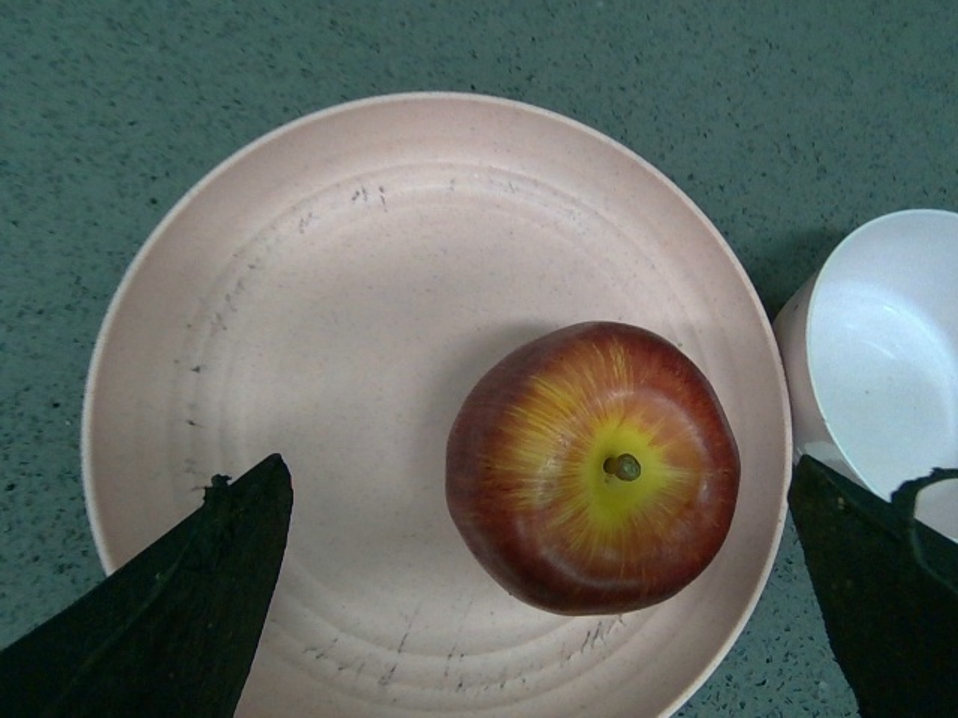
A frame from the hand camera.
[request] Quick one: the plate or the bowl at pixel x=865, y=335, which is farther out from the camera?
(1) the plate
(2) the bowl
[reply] 2
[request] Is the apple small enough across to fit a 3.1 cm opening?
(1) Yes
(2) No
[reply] 2
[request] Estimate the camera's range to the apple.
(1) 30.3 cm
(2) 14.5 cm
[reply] 2
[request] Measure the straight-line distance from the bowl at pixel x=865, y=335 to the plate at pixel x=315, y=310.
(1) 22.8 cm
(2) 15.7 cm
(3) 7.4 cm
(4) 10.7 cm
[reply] 1
